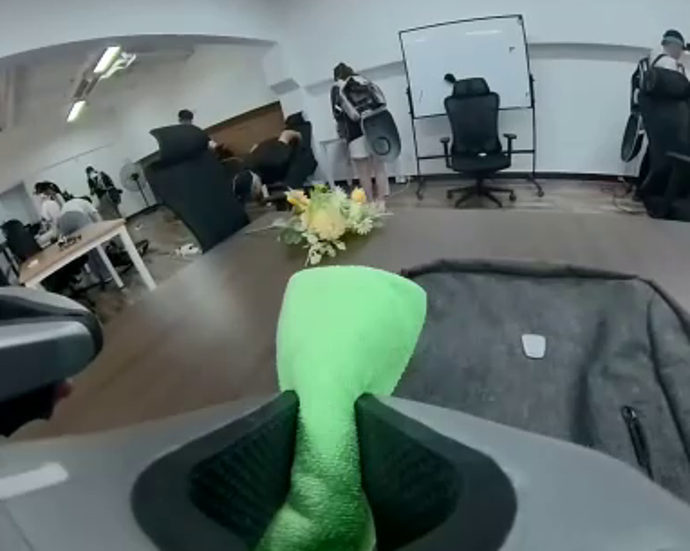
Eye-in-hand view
Input: Work out how far point <463, 37> is from the camera's viewpoint. Answer in feet. No need to be exact. Tell me briefly.
Output: Approximately 6 feet.
Input: Is point <416, 35> set back farther from the camera than the green cloth seen at <340, 407>?
Output: yes
Input: is point <313, 24> further away than 3.6 feet from cam
Output: yes
Input: Camera-to-point <149, 105> range? Answer in feet. No need to be exact. Tell me briefly.
Output: 14 feet from the camera.
Input: Depth-wise, point <170, 232> or point <519, 391>: which comes first? Answer in a sentence.
Output: The nearer one is point <519, 391>.
Input: Is point <226, 275> at less than 0.7 feet from the camera?
Output: no
Input: how far is it point <170, 232> to the green cloth seen at <340, 407>
Answer in feet. No need to be exact. Answer in a sentence.
Output: That's roughly 15 feet.
